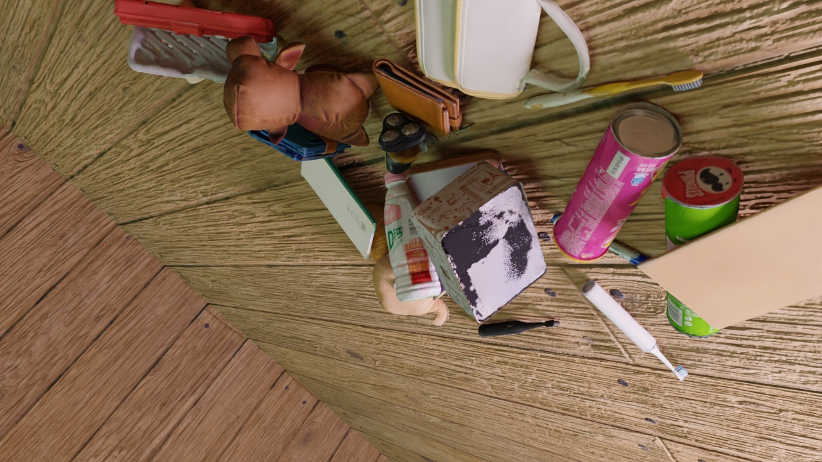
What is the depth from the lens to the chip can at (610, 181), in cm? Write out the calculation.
Edge pixels: (660, 106), (577, 260)
Physical size across the view: about 19.3 cm
Size in the image = sqrt((660 - 577)^2 + (260 - 106)^2) = 175 px
Focal length: about 590 px
Distance from the camera = focal length * physical size / size in the image = 590 * 19.3 / 175 = 65.1 cm
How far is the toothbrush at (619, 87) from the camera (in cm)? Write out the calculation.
Edge pixels: (524, 103), (702, 78)
Physical size across the view: about 18.1 cm
Size in the image = sqrt((702 - 524)^2 + (103 - 78)^2) = 180 px
Distance from the camera = focal length * physical size / size in the image = 590 * 18.1 / 180 = 59.3 cm
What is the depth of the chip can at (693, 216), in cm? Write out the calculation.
Edge pixels: (703, 154), (703, 336)
Physical size across the view: about 20.0 cm
Size in the image = 336 - 154 = 182 px
Distance from the camera = focal length * physical size / size in the image = 590 * 20.0 / 182 = 64.8 cm
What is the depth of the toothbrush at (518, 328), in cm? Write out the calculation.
Edge pixels: (478, 331), (559, 322)
Physical size across the view: about 15.0 cm
Size in the image = sqrt((559 - 478)^2 + (331 - 322)^2) = 81 px
Distance from the camera = focal length * physical size / size in the image = 590 * 15.0 / 81 = 109.3 cm
